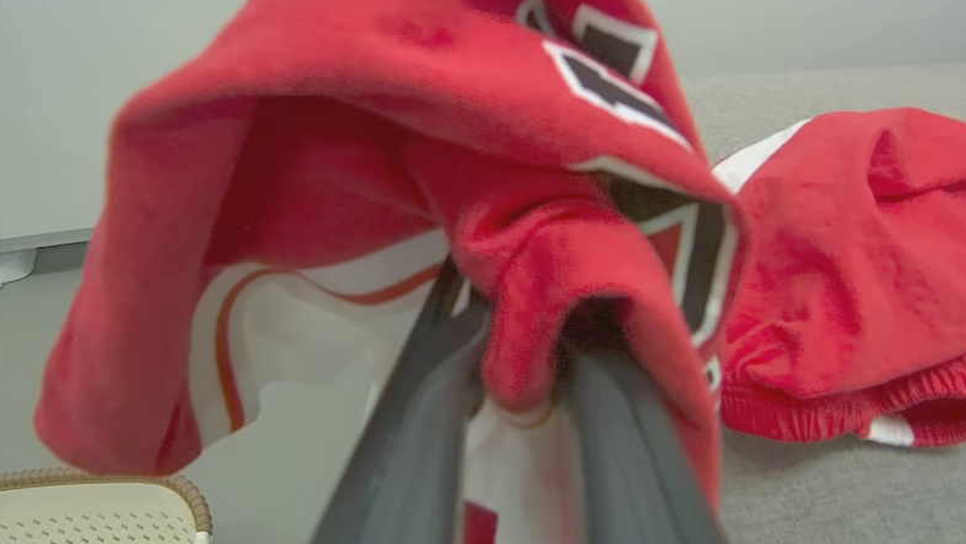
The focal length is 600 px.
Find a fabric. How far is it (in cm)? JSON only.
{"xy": [917, 258], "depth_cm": 22.0}
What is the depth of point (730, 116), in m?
0.460
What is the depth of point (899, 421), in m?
0.235
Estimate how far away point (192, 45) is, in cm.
68.6
